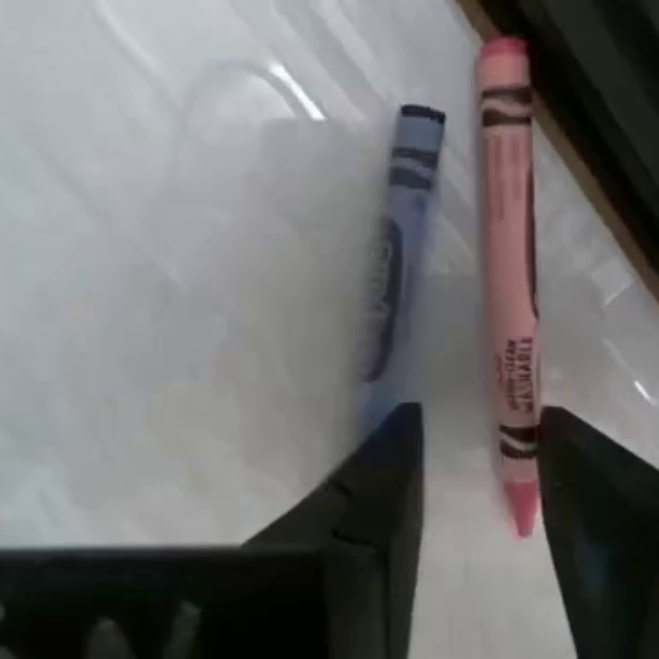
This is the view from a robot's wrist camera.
Prompt: To push the pink crayon at (507,348) away from the blue crayon at (387,275), which side of the pink crayon at (507,348) does my hand go on, right or left, from the camera's view?
Response: left

Prompt: To shift a zoomed-in viewing window from the pink crayon at (507,348) over to the blue crayon at (387,275), would the window move right or left?
Response: left

